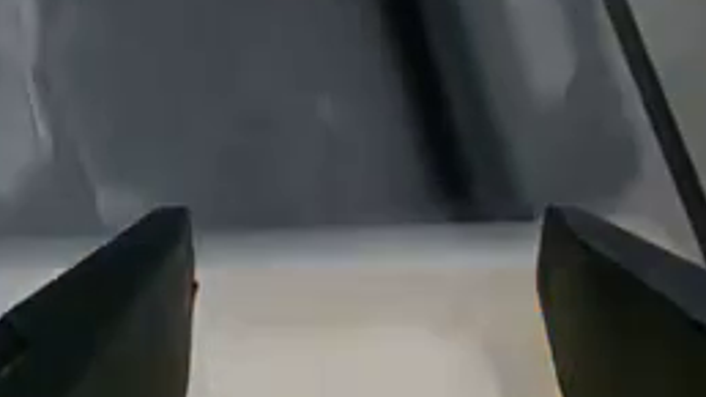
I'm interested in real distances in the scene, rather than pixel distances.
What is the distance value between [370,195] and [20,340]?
234 mm

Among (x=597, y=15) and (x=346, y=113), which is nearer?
(x=597, y=15)

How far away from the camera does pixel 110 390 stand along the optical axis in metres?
0.075

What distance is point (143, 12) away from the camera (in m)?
0.283

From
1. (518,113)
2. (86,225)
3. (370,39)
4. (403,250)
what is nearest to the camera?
(403,250)

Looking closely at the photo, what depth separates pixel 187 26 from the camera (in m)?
0.290

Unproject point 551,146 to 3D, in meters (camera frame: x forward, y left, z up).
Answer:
(0.276, -0.059, 0.016)

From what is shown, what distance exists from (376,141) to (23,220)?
0.124 meters

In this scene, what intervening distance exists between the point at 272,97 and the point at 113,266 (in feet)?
0.701

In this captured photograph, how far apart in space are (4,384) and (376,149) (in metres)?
0.250

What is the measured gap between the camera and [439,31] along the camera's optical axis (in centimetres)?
31.6

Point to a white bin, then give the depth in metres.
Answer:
(272, 294), 0.266 metres

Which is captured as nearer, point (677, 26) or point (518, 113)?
point (518, 113)

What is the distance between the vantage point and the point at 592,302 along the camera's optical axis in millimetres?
94

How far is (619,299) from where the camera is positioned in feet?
0.292

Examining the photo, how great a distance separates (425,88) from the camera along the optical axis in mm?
323

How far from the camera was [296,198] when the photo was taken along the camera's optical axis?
11.35 inches

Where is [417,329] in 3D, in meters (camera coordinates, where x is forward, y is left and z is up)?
(0.295, -0.020, -0.041)
